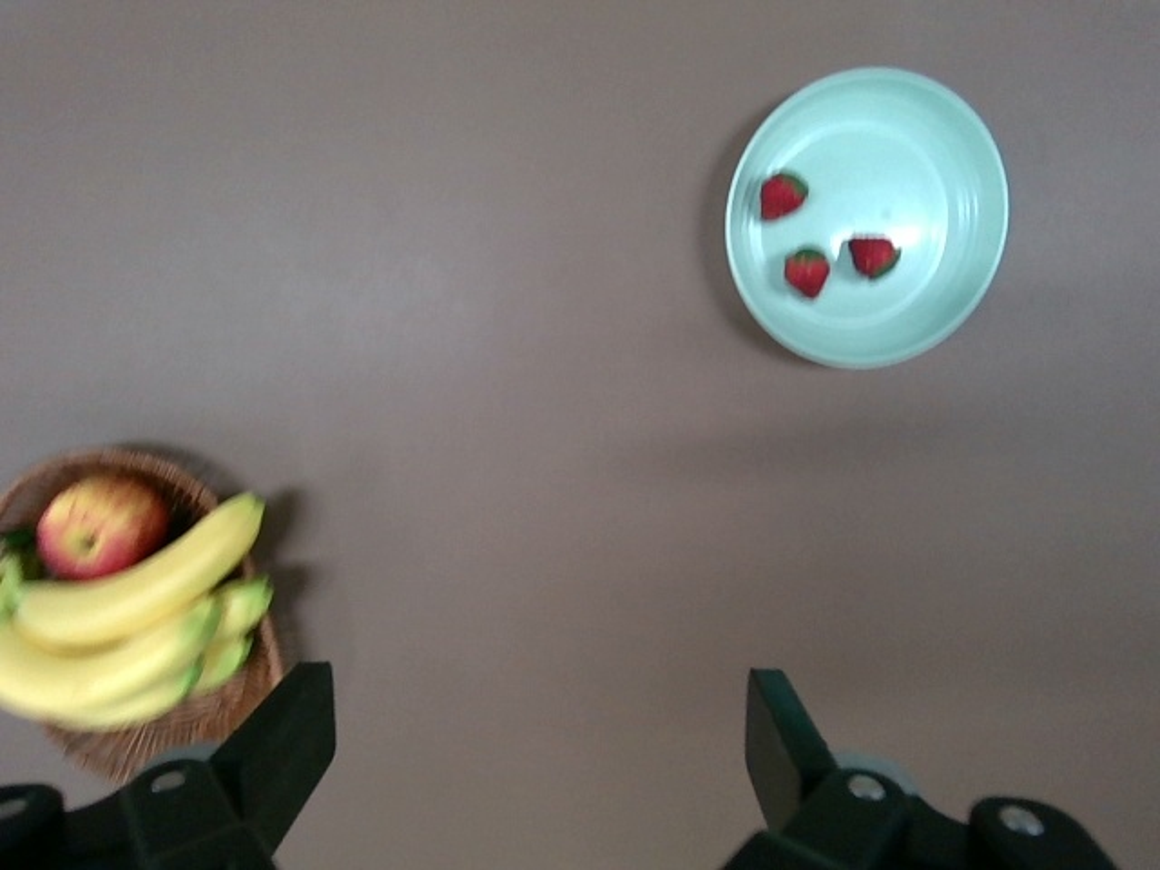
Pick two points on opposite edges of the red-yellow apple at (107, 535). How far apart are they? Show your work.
Actual size: about 6.9 cm
Edge pixels: (80, 481), (125, 570)
Apparent size = sqrt((125 - 80)^2 + (570 - 481)^2) = 100 px
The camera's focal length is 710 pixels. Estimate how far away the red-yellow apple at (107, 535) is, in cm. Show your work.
Distance from the camera = focal length * actual size / apparent size = 710 * 6.9 / 100 = 49.0 cm
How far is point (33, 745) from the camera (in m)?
0.581
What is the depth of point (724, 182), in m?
0.505
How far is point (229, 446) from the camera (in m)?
0.535
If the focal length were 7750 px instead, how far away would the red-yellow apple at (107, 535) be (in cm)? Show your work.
Distance from the camera = focal length * actual size / apparent size = 7750 * 6.9 / 100 = 534.8 cm
